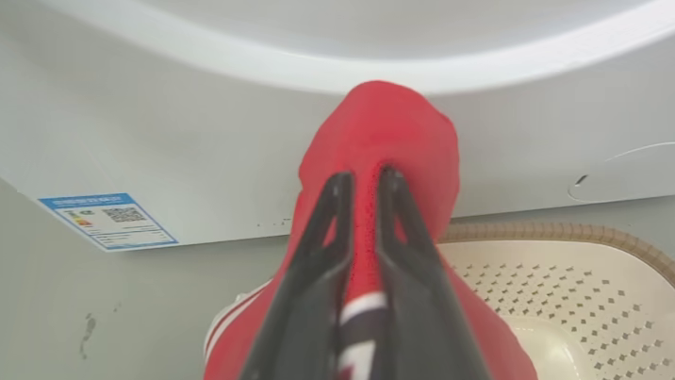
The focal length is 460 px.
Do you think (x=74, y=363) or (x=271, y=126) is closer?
(x=271, y=126)

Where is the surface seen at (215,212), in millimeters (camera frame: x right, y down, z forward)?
(-104, 19, 409)

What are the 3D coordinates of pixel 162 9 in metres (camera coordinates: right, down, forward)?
(-0.089, -0.092, 0.238)

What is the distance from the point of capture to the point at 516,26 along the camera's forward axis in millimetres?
255

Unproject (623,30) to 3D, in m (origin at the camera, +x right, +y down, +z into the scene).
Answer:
(0.164, -0.091, 0.247)

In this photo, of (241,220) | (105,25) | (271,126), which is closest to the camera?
(105,25)

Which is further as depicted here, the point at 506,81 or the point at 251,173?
the point at 251,173

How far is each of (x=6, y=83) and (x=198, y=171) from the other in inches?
4.96

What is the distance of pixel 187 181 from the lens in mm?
361

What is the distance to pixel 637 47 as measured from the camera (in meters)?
0.25

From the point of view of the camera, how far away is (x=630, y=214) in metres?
0.47

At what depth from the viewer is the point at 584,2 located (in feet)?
0.79

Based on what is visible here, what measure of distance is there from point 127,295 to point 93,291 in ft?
0.12

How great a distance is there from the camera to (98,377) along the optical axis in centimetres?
45.1

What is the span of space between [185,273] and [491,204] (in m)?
0.31

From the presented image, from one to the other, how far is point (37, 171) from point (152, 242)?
0.15 metres

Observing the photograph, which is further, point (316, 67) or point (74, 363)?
point (74, 363)

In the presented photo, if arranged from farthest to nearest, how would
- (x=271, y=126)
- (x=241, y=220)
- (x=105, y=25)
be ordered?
(x=241, y=220), (x=271, y=126), (x=105, y=25)

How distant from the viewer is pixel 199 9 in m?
0.24

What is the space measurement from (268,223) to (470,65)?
0.796ft

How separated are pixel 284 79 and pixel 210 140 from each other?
0.251 feet

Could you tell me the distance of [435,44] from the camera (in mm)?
265

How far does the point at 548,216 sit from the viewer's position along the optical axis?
1.518 feet
